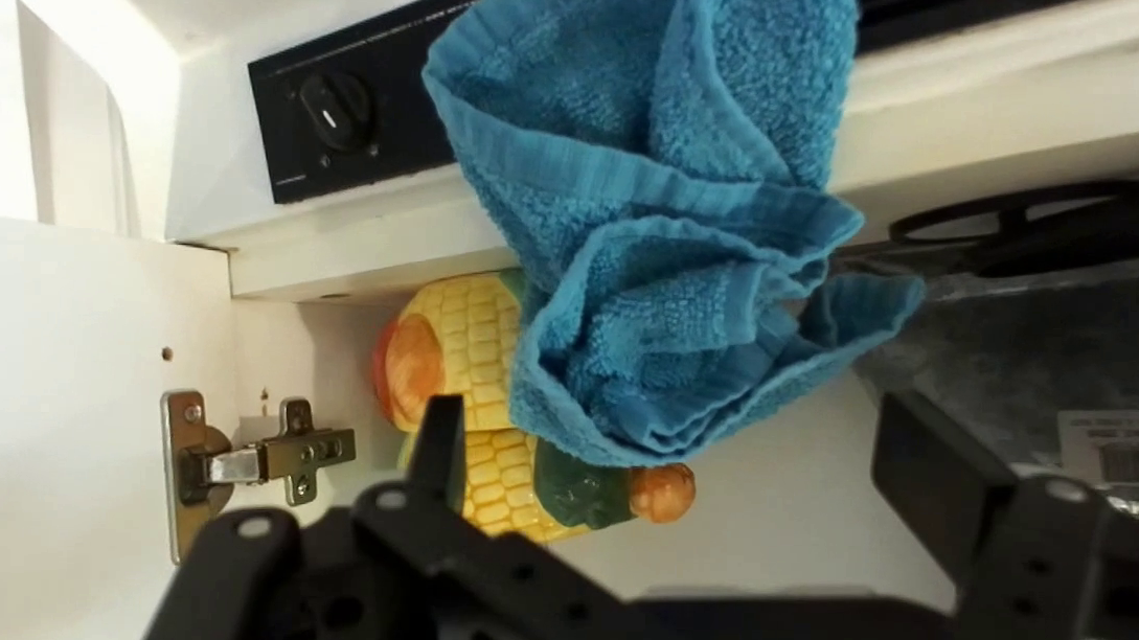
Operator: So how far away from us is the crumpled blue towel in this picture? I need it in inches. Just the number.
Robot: 8.0
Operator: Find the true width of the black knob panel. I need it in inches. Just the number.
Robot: 0.8
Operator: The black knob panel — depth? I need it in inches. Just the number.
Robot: 10.0
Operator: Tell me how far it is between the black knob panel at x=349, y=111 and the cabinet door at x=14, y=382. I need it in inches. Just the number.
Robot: 5.4
